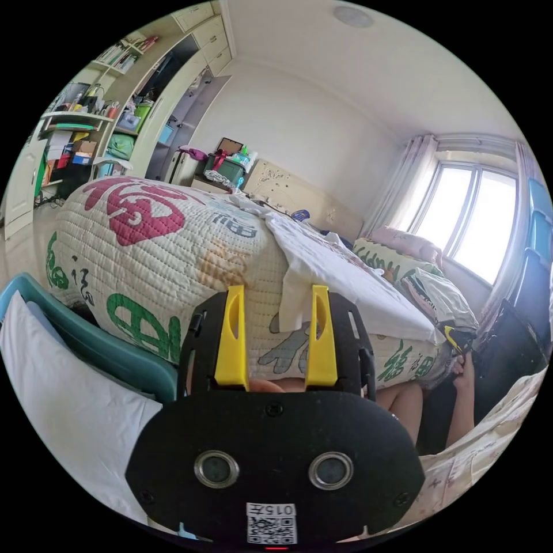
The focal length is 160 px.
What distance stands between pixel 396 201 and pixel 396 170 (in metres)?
0.740

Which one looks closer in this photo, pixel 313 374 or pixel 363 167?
pixel 313 374

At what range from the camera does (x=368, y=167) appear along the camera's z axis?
7.006 ft

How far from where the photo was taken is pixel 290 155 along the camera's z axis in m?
2.020

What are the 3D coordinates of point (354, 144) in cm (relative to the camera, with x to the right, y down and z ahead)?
(125.2, -227.6, 192.7)

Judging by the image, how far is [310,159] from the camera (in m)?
2.077

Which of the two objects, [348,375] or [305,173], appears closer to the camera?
[348,375]

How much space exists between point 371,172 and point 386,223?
1106 mm

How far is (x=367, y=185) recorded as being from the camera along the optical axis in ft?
7.631

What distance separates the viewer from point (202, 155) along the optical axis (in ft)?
5.278

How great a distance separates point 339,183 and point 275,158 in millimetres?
1127

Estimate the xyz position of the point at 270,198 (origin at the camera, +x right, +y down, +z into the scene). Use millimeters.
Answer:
(-119, -1180, 2103)

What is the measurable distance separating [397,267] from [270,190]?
6.429 feet

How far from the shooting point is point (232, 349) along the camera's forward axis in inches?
2.85

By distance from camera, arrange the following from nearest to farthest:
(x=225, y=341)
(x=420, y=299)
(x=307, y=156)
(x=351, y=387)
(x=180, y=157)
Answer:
1. (x=351, y=387)
2. (x=225, y=341)
3. (x=420, y=299)
4. (x=180, y=157)
5. (x=307, y=156)

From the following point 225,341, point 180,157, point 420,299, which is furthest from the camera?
point 180,157

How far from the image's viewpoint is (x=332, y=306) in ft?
0.320

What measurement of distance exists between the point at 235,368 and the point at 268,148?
9.072 ft

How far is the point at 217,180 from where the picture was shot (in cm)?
164.1

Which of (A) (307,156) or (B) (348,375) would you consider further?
(A) (307,156)

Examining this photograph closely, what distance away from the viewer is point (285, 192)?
2.231m

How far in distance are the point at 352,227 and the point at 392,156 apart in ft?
5.434

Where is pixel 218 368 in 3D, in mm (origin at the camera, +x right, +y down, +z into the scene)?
(-27, 39, 64)
